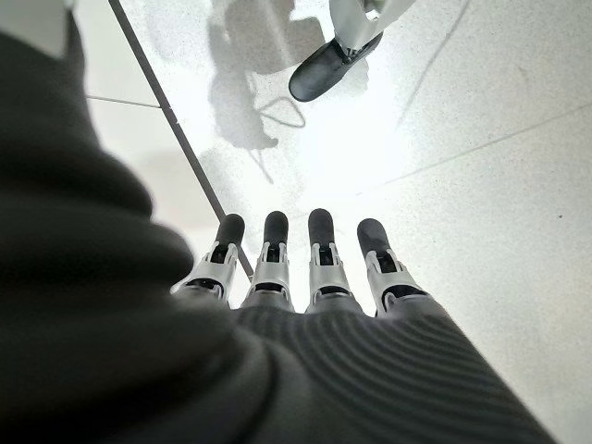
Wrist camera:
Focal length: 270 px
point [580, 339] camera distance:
22 inches
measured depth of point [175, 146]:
18 inches
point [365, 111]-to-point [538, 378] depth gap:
4 inches
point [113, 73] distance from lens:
15 inches
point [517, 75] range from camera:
17 inches
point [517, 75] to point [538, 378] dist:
25 inches
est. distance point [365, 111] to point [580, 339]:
26 inches
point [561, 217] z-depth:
19 inches
